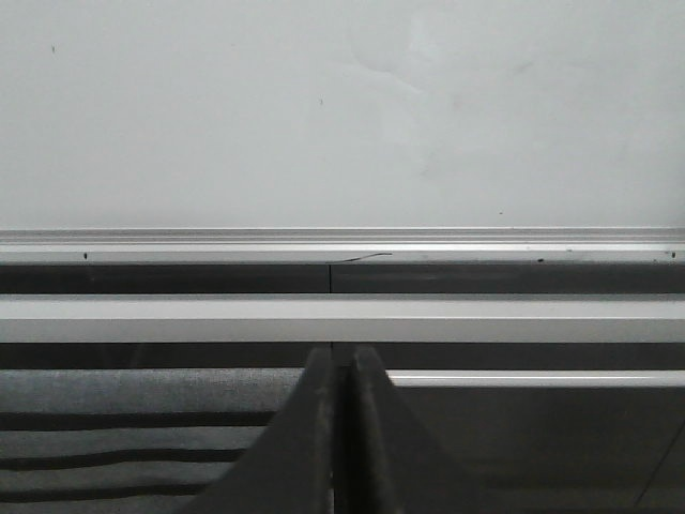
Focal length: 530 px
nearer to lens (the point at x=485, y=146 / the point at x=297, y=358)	The point at x=485, y=146.
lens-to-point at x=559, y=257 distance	25.9cm.
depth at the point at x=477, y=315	28.4cm.
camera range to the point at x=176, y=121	22.1cm.
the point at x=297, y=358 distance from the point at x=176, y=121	15.4cm.
